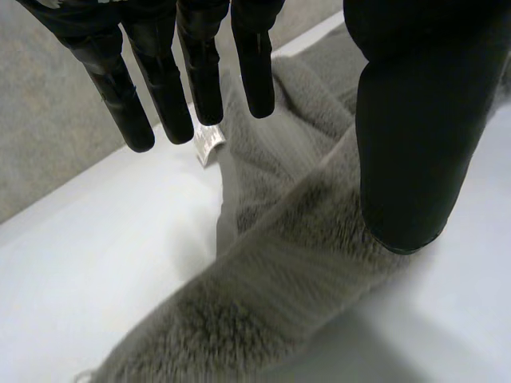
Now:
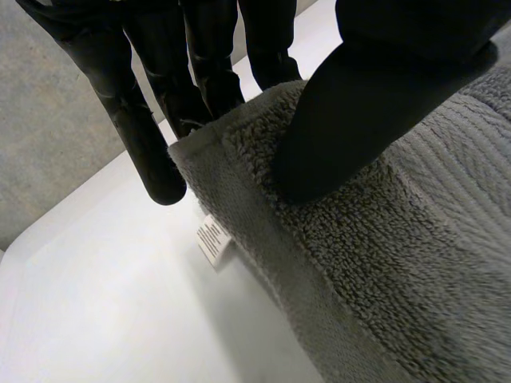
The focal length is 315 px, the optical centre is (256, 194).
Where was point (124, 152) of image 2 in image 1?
[105, 158]
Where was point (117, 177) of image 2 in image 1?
[90, 184]
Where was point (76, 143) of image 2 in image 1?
[57, 145]
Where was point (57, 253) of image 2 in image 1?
[12, 256]
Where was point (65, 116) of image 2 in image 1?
[47, 118]
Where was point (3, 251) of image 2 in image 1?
out of view
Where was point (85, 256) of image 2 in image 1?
[33, 263]
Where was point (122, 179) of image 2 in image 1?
[93, 186]
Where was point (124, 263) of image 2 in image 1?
[64, 276]
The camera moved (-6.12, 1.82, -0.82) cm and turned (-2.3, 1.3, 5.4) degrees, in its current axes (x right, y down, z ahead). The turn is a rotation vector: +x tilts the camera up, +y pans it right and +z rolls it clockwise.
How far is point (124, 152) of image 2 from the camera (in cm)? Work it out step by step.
In image 1: (105, 158)
Lens distortion: small
With the camera's turn undone = (105, 158) rotated by (2.3, -1.3, -5.4) degrees = (92, 160)
Shift in x = 92 - 124 = -32 px
Pixels from centre = 92 - 256 = -164 px
Depth = (focal length * move right - pixels from centre * move ahead) / shift = (315 * (-6.12) - (-164) * (-0.82)) / (-32) = (-1927.8 - 134.48) / (-32) = -2062.28 / (-32) = 64.4 cm
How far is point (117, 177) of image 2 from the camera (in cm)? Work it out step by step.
In image 1: (90, 184)
Lens distortion: small
With the camera's turn undone = (90, 184) rotated by (2.3, -1.3, -5.4) degrees = (80, 187)
Shift in x = 80 - 117 = -37 px
Pixels from centre = 80 - 256 = -176 px
Depth = (focal length * move right - pixels from centre * move ahead) / shift = (315 * (-6.12) - (-176) * (-0.82)) / (-37) = (-1927.8 - 144.32) / (-37) = -2072.12 / (-37) = 56.0 cm
